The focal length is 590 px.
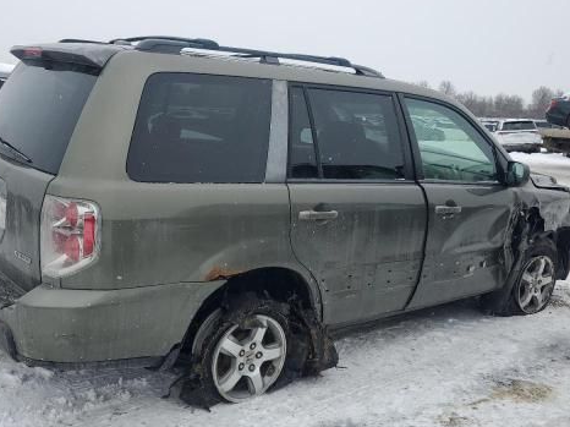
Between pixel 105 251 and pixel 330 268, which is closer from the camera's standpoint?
pixel 105 251

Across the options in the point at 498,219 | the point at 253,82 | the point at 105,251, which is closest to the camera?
the point at 105,251

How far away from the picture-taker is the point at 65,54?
2803 mm

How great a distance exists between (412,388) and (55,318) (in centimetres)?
212

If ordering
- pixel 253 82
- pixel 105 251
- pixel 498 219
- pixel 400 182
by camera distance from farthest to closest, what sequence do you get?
1. pixel 498 219
2. pixel 400 182
3. pixel 253 82
4. pixel 105 251

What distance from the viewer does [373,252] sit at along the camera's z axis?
11.4ft

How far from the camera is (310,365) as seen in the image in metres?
3.42

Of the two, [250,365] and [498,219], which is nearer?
[250,365]

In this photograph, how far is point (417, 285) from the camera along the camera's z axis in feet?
12.6

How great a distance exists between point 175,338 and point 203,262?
38 centimetres

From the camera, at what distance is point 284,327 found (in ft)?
10.6

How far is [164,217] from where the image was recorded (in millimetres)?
2601

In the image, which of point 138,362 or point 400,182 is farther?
point 400,182

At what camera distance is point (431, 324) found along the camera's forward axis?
15.0ft

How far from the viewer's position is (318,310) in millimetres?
3335

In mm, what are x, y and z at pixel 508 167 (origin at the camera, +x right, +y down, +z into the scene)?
(1625, -338, 4404)

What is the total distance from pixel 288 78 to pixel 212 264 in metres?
1.11

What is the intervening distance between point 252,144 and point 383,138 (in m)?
0.99

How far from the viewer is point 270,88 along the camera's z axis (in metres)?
3.11

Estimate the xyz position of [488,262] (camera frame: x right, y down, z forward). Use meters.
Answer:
(1.48, 0.36, 4.37)

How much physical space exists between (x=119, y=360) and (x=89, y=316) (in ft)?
0.99

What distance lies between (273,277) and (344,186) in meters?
0.64

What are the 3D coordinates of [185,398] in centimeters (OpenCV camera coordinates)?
(-52, 97, 307)
